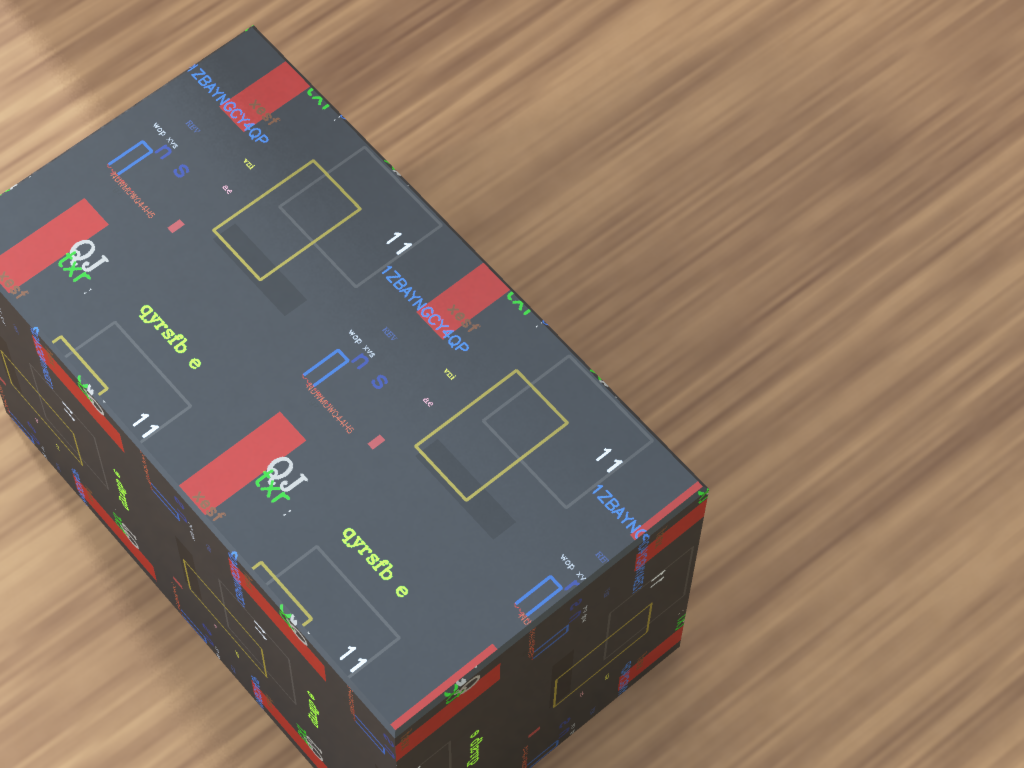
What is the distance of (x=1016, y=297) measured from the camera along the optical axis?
54.8 centimetres

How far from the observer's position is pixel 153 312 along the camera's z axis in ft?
1.517

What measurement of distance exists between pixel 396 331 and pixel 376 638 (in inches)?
2.23

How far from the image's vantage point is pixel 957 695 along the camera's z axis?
0.508m

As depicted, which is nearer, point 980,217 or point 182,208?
point 182,208

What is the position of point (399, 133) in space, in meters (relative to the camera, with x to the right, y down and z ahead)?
(-0.024, -0.052, 0.564)

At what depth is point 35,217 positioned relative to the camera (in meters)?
0.471

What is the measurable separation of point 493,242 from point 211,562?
12.0 centimetres

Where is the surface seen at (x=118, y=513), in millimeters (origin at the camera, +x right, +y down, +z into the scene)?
(-73, 24, 501)

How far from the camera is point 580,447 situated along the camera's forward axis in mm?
451

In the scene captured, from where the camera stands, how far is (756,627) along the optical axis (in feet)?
1.685

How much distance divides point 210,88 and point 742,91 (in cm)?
13.5

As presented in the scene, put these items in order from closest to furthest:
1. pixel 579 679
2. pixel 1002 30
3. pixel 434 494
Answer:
pixel 434 494, pixel 579 679, pixel 1002 30

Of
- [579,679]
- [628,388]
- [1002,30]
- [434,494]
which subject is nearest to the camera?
[434,494]

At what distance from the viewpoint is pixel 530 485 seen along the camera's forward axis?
0.448 m

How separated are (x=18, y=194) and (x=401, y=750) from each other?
0.398 ft

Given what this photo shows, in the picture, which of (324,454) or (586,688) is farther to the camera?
(586,688)

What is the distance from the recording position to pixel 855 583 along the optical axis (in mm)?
518

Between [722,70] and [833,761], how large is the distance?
155mm

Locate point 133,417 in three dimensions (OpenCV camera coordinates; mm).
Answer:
(-64, 6, 453)

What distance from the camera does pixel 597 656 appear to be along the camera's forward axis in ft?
1.560

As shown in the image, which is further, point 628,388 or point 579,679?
point 628,388

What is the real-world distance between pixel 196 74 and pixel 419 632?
11.6 centimetres
